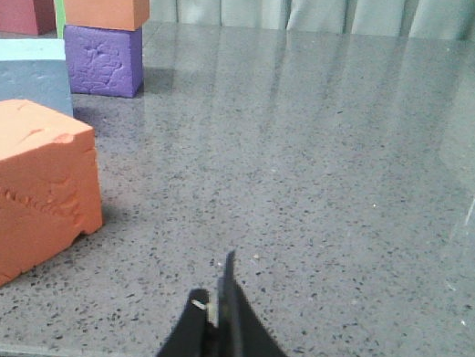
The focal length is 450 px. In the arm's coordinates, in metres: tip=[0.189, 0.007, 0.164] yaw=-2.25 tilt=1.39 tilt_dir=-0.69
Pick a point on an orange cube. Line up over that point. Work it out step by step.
Orange cube: pixel (12, 185)
Spot straight below the gripper: below the image
Error right in the image ≈ -0.087 m
Error up in the image ≈ 0.084 m
Image right, in the arm's axes = (cos(yaw), sin(yaw)) = (cos(-2.25), sin(-2.25)) = (-0.628, -0.778)
Image up, in the arm's axes = (-sin(yaw), cos(yaw)) = (0.778, -0.628)
Move = error right × image right + error up × image up = -0.087 × (-0.628, -0.778) + 0.084 × (0.778, -0.628) = (0.120, 0.015) m
New position = tip + move = (0.189, 0.007) + (0.120, 0.015) = (0.309, 0.022) m
Distance to move = √(0.120² + 0.015²) = 0.121 m
Lined up before moving (within 0.02 m)? 0.121 ≥ 0.02, so no
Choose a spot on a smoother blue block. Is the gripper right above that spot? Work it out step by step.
Smoother blue block: pixel (23, 74)
Spot straight below the gripper: below the image
Error right in the image ≈ -0.128 m
Error up in the image ≈ 0.222 m
Image right, in the arm's axes = (cos(yaw), sin(yaw)) = (cos(-2.25), sin(-2.25)) = (-0.628, -0.778)
Image up, in the arm's axes = (-sin(yaw), cos(yaw)) = (0.778, -0.628)
Move = error right × image right + error up × image up = -0.128 × (-0.628, -0.778) + 0.222 × (0.778, -0.628) = (0.253, -0.040) m
New position = tip + move = (0.189, 0.007) + (0.253, -0.040) = (0.442, -0.033) m
Distance to move = √(0.253² + (-0.040)²) = 0.256 m
Lined up (within 0.02 m)? 0.256 ≥ 0.02, so no
